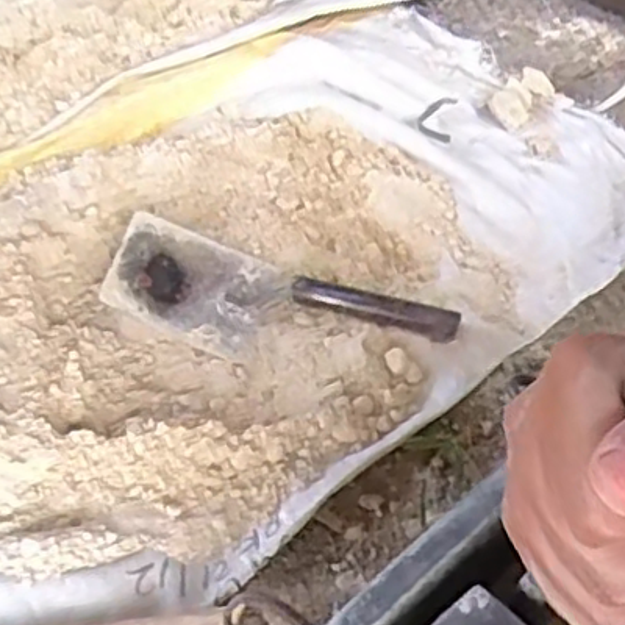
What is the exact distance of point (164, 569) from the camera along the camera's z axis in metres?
0.60

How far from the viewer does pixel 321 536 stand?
2.050 feet

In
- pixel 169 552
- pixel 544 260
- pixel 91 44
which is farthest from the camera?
pixel 91 44

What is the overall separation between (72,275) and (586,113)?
20.85 inches

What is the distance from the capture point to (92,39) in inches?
40.29

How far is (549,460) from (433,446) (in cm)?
41.8

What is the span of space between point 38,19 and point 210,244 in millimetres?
468

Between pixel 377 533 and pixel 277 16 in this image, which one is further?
pixel 277 16

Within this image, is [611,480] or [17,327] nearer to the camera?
[611,480]

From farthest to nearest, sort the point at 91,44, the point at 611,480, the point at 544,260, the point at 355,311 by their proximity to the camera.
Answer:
the point at 91,44 > the point at 544,260 > the point at 355,311 > the point at 611,480

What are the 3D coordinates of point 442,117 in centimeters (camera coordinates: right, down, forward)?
(13.5, -19.9, 95.4)

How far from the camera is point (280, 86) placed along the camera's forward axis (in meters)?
1.01

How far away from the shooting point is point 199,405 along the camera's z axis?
69.8 cm

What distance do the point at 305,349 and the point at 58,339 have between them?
19.8cm

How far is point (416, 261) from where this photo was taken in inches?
31.53

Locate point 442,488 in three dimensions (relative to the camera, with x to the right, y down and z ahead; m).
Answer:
(0.094, 0.127, 0.643)

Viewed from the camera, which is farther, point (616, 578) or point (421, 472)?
point (421, 472)

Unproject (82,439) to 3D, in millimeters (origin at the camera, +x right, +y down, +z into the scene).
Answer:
(-166, 93, 654)

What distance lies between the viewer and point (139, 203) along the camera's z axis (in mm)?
867

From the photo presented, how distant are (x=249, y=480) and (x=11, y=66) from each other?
0.59 m

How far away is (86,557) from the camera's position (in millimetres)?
594

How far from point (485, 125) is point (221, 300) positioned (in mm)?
356

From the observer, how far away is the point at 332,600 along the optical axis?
58.9 centimetres
